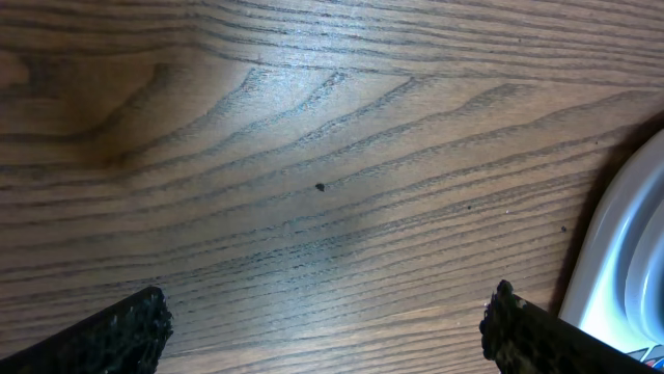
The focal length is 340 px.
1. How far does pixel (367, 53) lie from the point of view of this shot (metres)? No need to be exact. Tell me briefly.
Pixel (367, 53) is at a depth of 0.13 metres.
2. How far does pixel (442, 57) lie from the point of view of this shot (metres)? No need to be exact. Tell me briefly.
Pixel (442, 57) is at a depth of 0.14 metres.
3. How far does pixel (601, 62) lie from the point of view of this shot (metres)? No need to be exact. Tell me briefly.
Pixel (601, 62) is at a depth of 0.17 metres.
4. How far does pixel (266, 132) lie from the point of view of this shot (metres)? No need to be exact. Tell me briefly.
Pixel (266, 132) is at a depth of 0.13 metres.
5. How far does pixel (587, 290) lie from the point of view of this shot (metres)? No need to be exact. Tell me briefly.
Pixel (587, 290) is at a depth of 0.20 metres.
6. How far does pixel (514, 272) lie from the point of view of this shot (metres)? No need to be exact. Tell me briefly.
Pixel (514, 272) is at a depth of 0.20 metres.
